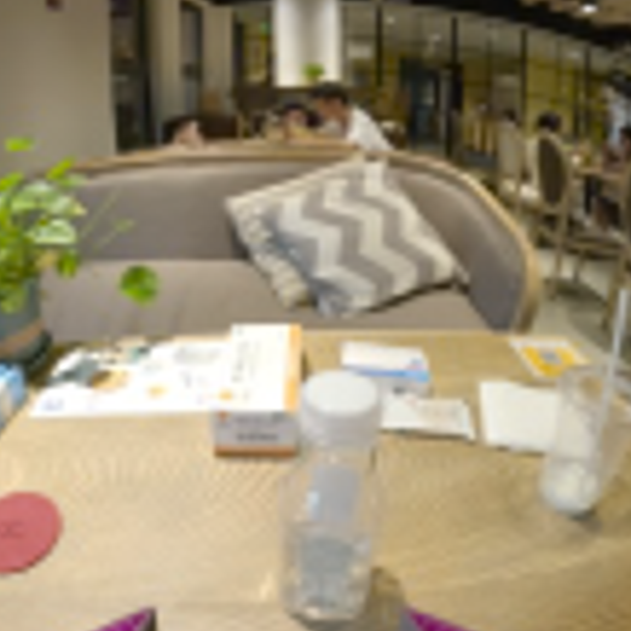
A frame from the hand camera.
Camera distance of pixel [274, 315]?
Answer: 1196 millimetres.
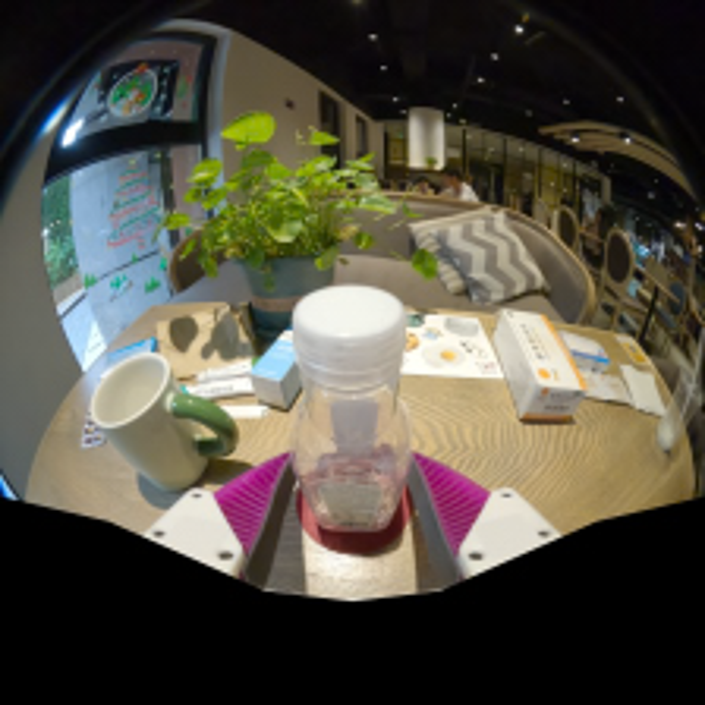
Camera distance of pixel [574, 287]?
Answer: 795 millimetres.
